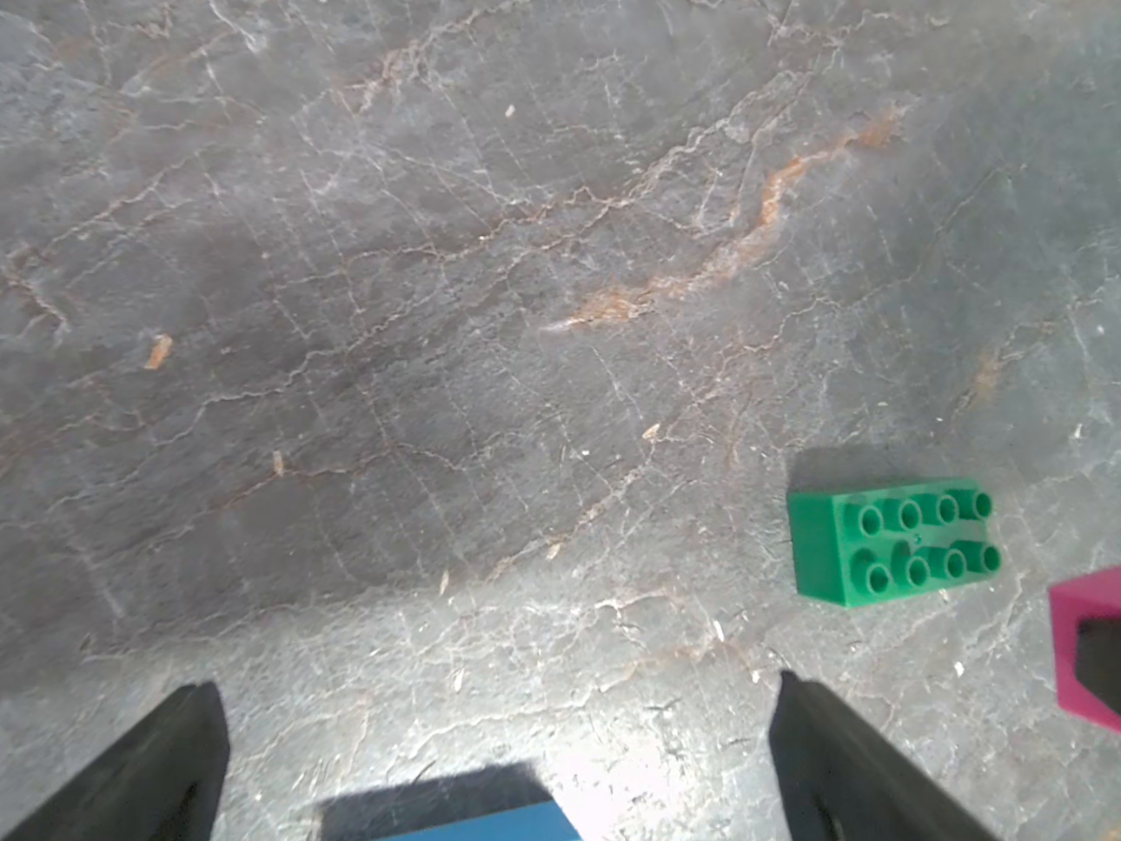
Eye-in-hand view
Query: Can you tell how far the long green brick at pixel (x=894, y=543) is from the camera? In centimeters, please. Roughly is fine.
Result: 18
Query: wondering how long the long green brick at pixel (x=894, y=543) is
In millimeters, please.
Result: 67
